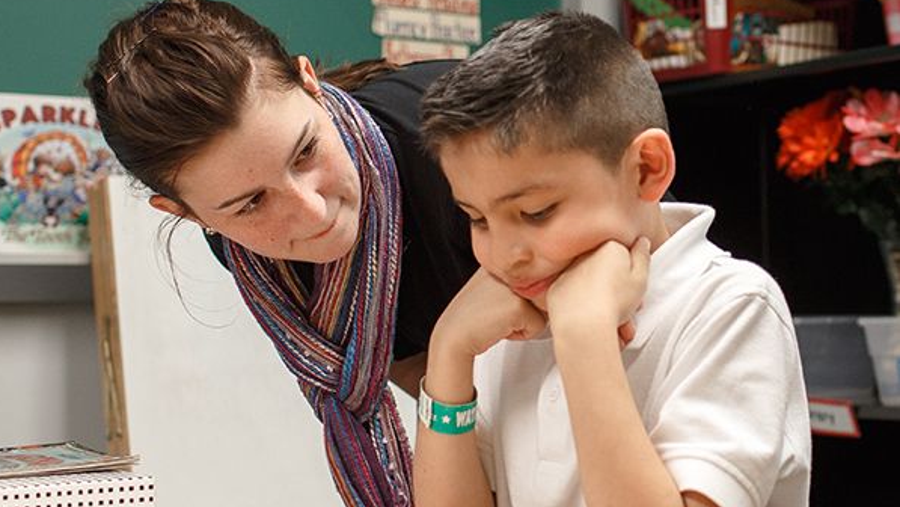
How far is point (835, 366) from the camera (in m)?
2.53
